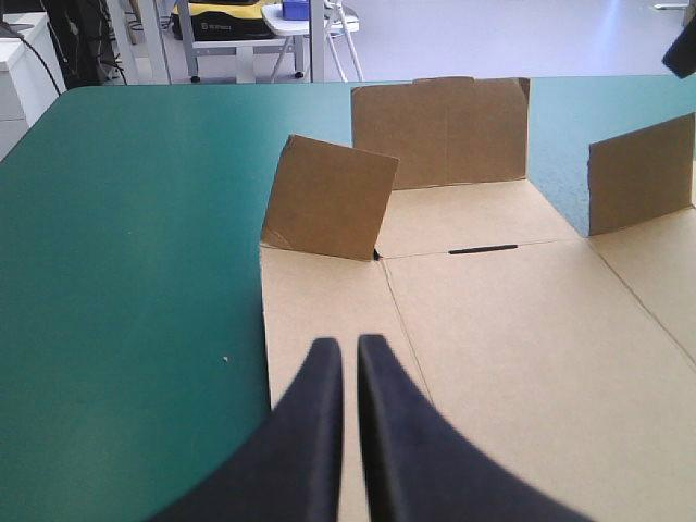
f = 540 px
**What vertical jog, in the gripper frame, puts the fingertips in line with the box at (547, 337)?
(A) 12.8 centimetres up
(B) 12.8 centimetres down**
(B)

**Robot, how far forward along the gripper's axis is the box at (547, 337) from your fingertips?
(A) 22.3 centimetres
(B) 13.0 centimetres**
(A)

